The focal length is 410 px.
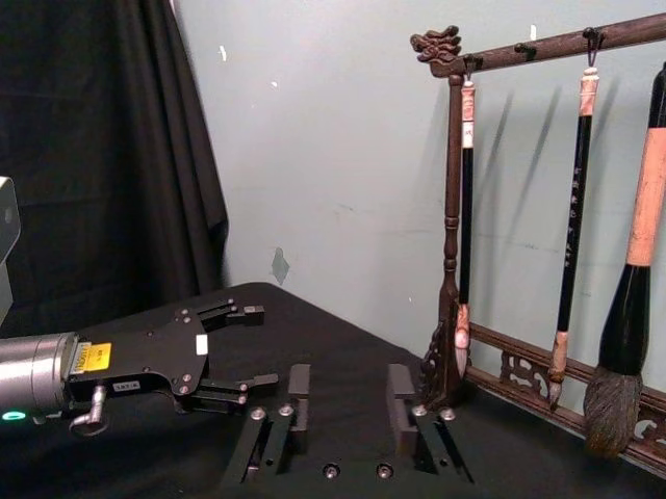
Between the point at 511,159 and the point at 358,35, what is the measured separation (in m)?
0.256

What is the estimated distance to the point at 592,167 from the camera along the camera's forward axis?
12.76 inches

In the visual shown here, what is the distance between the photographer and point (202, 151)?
91.0cm

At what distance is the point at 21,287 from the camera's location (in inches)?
32.22

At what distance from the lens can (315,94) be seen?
0.595 meters

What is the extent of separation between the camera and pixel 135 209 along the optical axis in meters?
0.938

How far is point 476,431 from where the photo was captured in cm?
39.3

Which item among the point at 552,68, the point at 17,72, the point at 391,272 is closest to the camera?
the point at 552,68

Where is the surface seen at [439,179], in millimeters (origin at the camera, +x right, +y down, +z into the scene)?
(121, -78, 455)

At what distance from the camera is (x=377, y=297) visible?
22.99 inches

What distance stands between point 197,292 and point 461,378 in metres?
0.729

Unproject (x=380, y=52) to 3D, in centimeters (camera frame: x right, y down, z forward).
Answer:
(5.9, -23.2, 48.0)

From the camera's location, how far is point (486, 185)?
403 mm

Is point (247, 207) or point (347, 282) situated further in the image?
point (247, 207)

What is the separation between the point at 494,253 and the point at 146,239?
807 mm

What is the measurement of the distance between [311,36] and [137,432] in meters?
0.543

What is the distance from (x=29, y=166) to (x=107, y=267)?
253 mm

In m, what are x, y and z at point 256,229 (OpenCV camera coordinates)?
(-0.153, -0.042, 0.847)

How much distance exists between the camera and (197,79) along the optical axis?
2.969 feet

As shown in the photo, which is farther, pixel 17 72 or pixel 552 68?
pixel 17 72

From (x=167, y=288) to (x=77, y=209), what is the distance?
0.831 feet

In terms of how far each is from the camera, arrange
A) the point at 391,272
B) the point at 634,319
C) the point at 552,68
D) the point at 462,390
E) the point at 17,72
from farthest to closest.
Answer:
1. the point at 17,72
2. the point at 391,272
3. the point at 462,390
4. the point at 552,68
5. the point at 634,319

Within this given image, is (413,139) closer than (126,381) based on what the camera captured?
No
